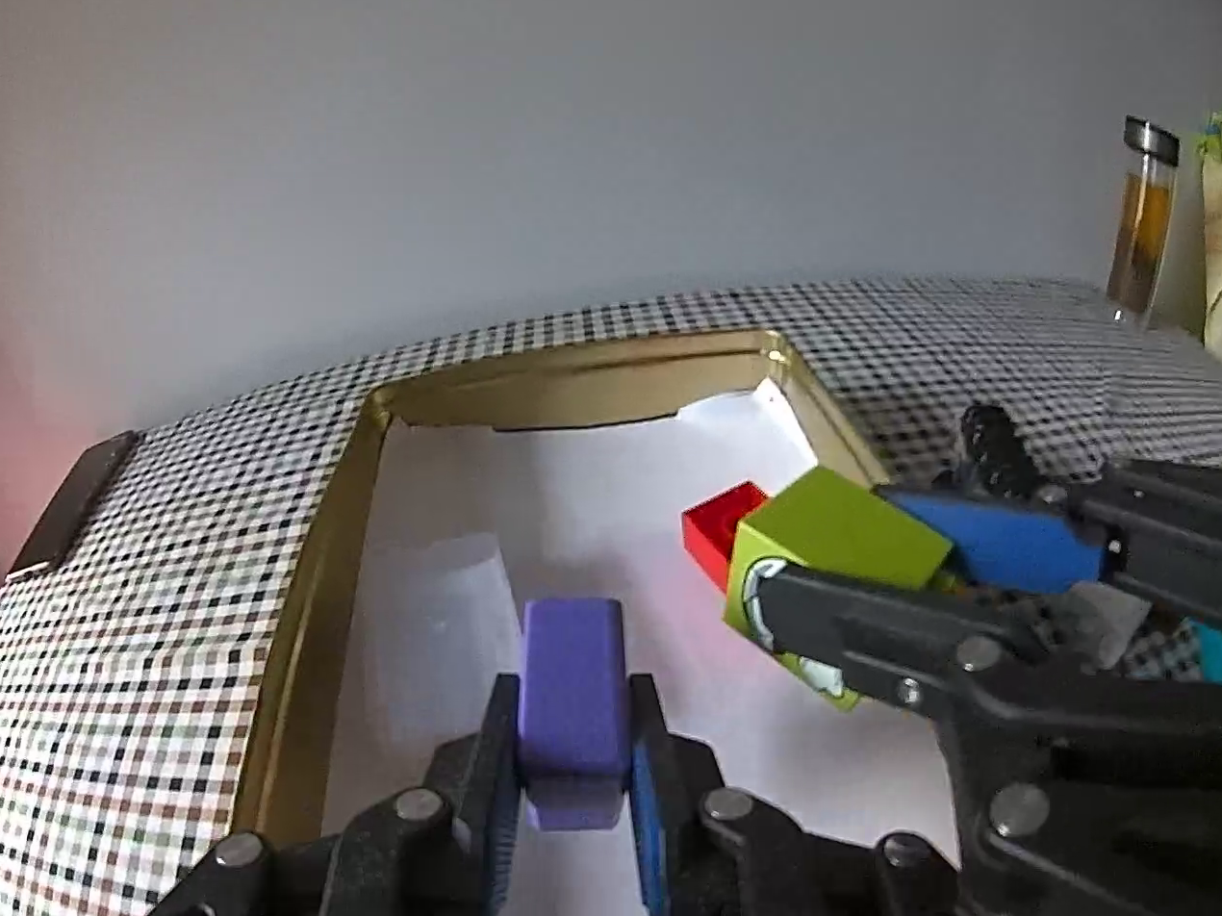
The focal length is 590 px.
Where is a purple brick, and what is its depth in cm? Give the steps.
Location: (574, 704)
Edges: (521, 691), (627, 691)
Size in the image = 627 - 521 = 106 px
True size ≈ 1.8 cm
Distance = focal length * true size / size in the image = 590 * 1.8 / 106 = 10.0 cm
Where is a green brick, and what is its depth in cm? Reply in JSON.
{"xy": [826, 522], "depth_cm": 10.8}
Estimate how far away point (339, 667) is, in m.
0.187
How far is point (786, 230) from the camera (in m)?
0.375
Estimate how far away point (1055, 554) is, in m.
0.085
